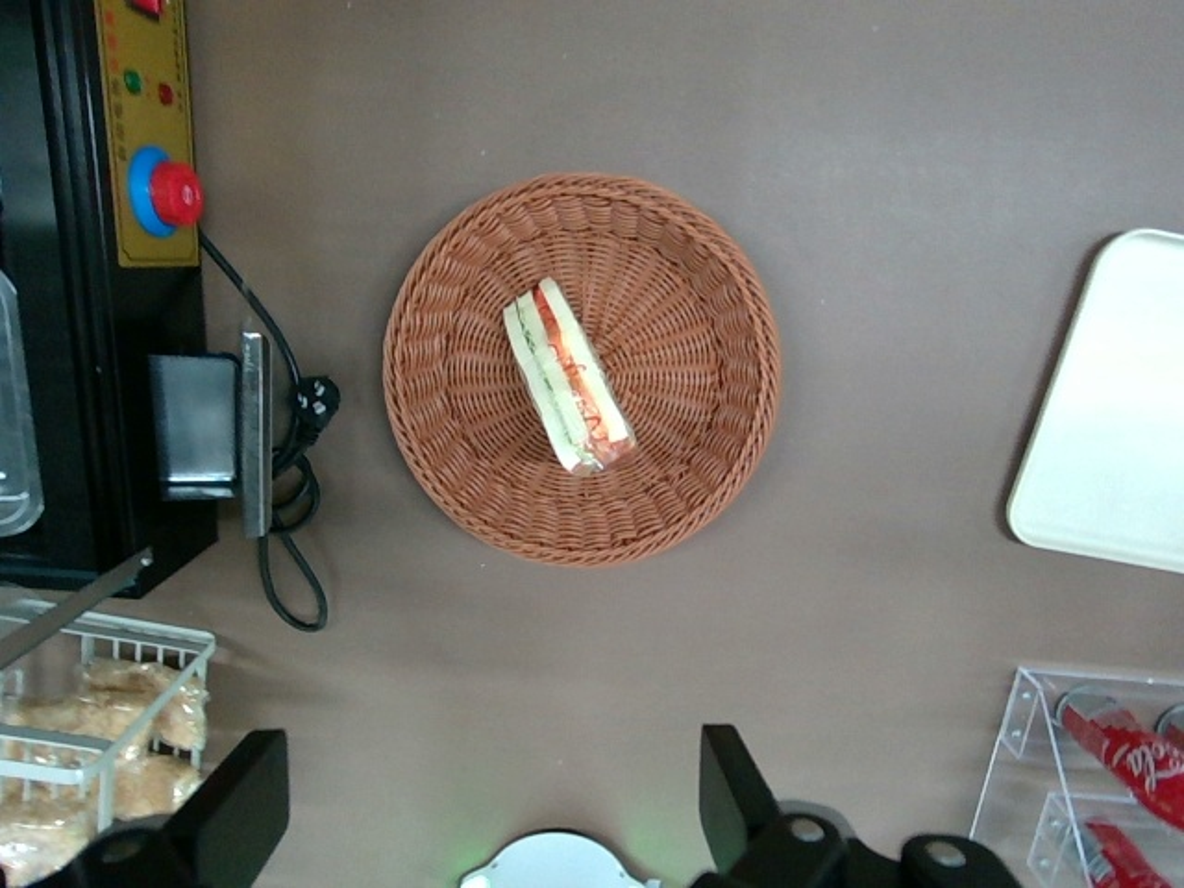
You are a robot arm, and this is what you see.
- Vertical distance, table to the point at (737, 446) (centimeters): 4.6
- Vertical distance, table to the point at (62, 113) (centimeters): 14.1
